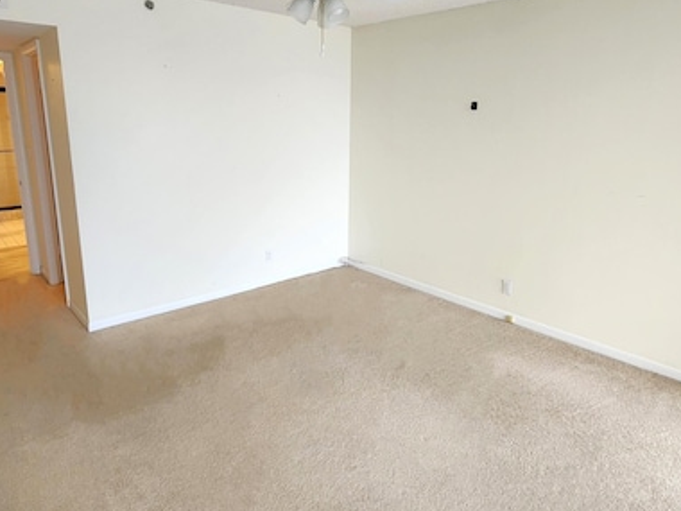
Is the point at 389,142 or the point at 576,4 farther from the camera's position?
the point at 389,142

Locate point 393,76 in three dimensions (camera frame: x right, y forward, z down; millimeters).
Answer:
(493, 4563, -1648)

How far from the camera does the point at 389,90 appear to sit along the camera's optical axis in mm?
4633

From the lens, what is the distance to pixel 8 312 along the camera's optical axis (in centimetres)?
422

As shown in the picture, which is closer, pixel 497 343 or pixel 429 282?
pixel 497 343

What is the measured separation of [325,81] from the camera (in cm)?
484

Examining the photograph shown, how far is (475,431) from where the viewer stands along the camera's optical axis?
2.65m

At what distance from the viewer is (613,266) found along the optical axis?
332 centimetres

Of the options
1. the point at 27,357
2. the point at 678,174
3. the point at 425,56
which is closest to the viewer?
the point at 678,174

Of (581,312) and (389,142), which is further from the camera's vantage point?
(389,142)

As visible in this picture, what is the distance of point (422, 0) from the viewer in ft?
11.9

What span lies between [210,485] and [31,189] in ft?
12.6

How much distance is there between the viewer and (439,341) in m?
3.71

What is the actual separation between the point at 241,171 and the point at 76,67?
1.45 meters

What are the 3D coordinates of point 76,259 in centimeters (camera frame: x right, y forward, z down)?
(-201, 393, 2)

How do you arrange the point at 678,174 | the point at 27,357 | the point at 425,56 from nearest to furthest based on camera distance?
the point at 678,174 < the point at 27,357 < the point at 425,56

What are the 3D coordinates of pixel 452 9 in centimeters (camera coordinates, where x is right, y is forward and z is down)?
(89, 391, -195)

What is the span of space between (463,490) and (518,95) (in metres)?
2.73

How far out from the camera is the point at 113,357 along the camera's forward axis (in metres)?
3.47

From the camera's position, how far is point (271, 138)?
4554mm

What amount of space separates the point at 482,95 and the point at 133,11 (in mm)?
2622

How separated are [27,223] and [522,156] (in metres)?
4.61

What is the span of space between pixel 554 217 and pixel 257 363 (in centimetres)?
234
